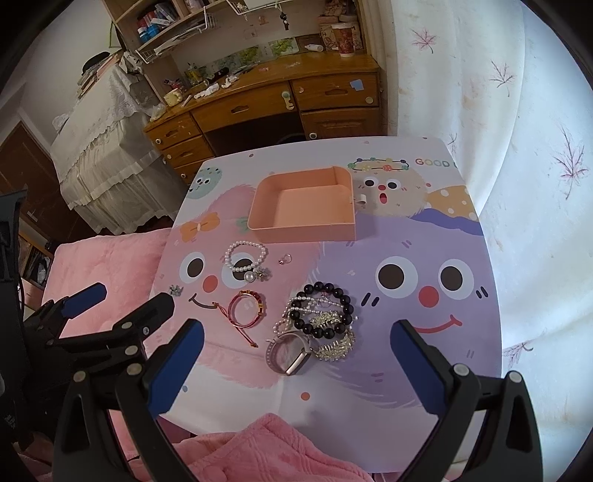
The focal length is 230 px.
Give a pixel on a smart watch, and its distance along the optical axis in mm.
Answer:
(289, 352), 304 mm

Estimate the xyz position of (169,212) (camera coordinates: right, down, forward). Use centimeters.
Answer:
(-85.7, -29.1, 133.6)

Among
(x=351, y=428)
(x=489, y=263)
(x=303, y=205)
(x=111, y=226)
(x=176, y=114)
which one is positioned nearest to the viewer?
(x=351, y=428)

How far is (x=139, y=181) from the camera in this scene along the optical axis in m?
1.109

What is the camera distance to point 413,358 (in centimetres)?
8.5

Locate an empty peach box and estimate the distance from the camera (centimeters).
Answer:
(304,208), 41.4 centimeters

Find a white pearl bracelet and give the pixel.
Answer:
(245,256)

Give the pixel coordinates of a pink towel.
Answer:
[267,449]

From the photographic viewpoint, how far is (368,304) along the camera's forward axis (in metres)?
0.308

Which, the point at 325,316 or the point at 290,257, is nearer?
the point at 325,316

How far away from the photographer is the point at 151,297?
0.415 m

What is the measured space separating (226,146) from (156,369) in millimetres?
1277

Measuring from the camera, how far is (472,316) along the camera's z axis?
254 mm

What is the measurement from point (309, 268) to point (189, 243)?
274 mm

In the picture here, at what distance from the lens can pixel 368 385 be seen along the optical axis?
0.257 meters

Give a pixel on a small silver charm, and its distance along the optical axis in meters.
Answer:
[175, 290], 0.405 meters

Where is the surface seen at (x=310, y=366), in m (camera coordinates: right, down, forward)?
(0.018, 0.153, 0.289)

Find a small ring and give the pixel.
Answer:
(284, 260)

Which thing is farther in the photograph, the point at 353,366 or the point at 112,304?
the point at 112,304

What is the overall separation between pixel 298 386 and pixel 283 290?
0.150 m

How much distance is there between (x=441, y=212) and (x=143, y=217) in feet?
6.059

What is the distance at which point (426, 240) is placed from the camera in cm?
32.8

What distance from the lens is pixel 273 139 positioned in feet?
4.221
